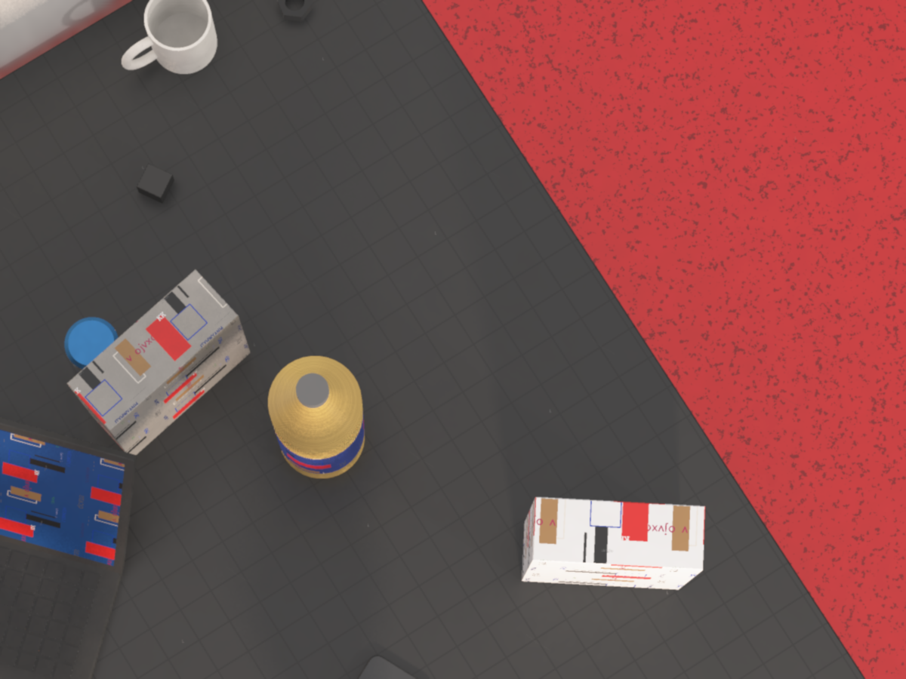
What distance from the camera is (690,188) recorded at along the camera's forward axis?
3.78 meters

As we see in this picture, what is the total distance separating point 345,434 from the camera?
2.56 m

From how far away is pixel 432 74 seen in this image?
2863 mm

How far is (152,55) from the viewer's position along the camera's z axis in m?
2.83

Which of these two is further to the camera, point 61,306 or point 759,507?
point 759,507

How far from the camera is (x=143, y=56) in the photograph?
2.83m

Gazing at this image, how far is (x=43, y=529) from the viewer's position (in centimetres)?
273.0

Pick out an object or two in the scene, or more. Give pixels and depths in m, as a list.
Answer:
- box (161, 364): 2.590 m

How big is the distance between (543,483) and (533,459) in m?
0.03

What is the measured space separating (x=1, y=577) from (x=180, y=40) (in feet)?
1.93

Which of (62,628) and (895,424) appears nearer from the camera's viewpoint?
(62,628)

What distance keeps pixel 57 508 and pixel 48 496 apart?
0.02 metres

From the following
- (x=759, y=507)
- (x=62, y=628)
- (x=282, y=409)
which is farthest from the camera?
(x=759, y=507)

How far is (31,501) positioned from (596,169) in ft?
4.27

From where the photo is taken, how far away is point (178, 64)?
9.259 feet

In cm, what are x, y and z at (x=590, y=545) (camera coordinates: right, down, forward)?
(12.8, 19.3, 255.5)

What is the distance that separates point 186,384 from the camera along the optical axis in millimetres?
2684

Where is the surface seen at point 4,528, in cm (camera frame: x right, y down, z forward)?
(-44.9, 18.9, 274.3)
